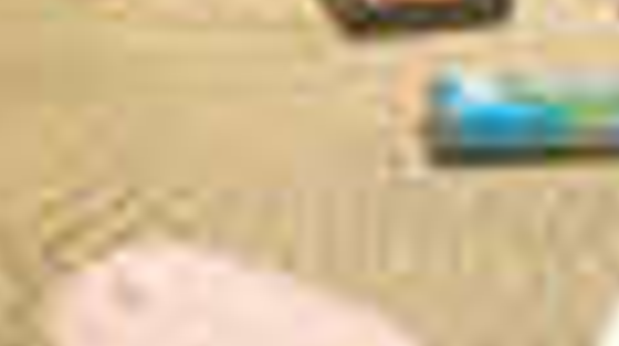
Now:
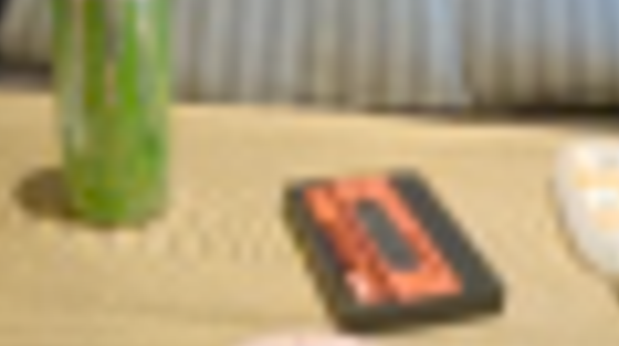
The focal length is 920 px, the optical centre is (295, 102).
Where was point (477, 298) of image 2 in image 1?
[485, 3]
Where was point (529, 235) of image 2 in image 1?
out of view
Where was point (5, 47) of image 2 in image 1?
out of view
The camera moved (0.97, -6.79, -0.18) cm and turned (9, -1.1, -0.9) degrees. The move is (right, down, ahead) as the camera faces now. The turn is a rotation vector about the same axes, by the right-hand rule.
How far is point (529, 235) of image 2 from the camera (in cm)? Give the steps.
Match in image 1: out of view, so can't triangulate
Depth by eye: about 47.4 cm
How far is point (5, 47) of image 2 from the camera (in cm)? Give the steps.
Match in image 1: out of view, so can't triangulate
Depth by eye: about 122.8 cm
